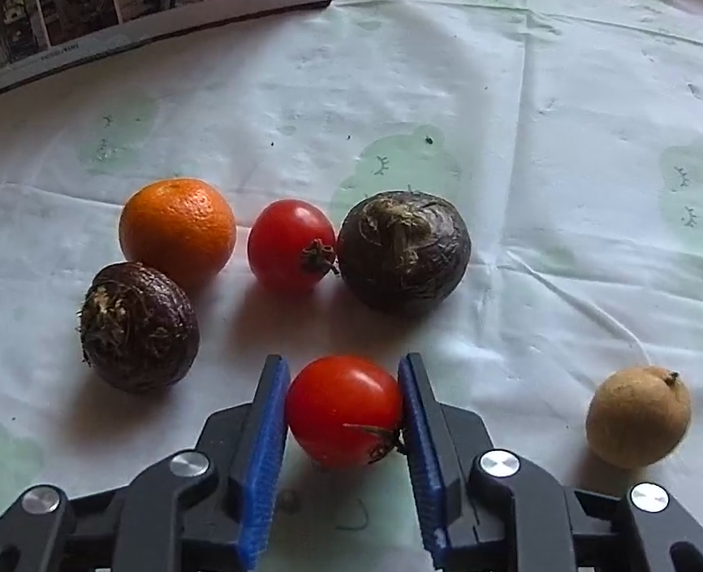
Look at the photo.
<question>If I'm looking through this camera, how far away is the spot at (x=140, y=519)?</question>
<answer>6.4 cm</answer>
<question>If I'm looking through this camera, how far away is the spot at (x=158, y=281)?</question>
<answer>13.4 cm</answer>
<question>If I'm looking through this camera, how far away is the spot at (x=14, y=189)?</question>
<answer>21.9 cm</answer>
